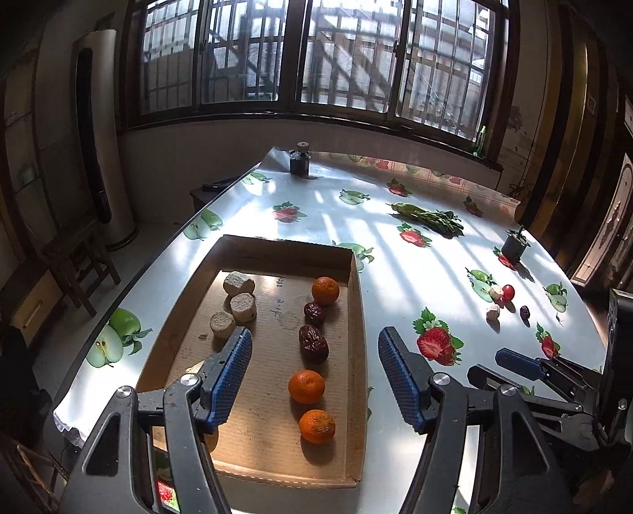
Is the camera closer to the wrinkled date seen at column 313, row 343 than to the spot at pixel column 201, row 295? Yes.
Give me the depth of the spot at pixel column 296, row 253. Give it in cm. 35
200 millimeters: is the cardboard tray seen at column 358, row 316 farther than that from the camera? Yes.
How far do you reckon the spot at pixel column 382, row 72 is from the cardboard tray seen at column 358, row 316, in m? 1.42
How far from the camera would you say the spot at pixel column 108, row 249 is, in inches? 55
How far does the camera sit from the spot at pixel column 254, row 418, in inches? 7
